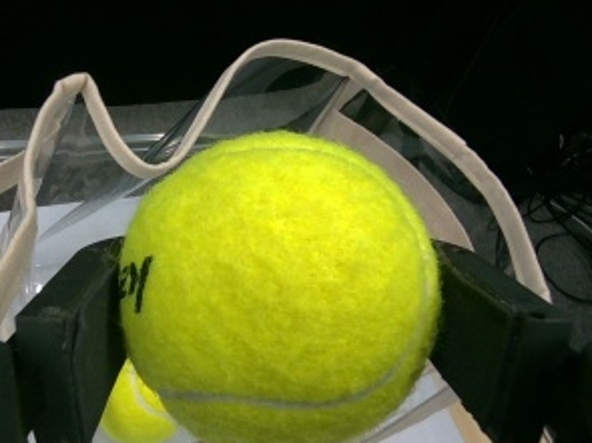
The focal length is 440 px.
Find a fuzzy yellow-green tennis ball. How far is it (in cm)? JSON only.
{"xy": [279, 303], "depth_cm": 7.0}
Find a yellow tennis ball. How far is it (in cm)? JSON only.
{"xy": [139, 425], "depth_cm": 26.5}
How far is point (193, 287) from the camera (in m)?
0.075
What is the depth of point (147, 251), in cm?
8.1
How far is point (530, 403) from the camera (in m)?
0.070
